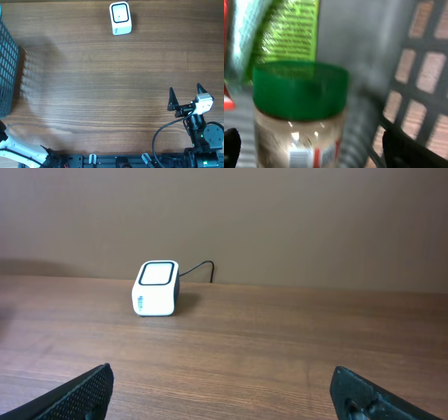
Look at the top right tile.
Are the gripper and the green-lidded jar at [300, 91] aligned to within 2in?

Yes

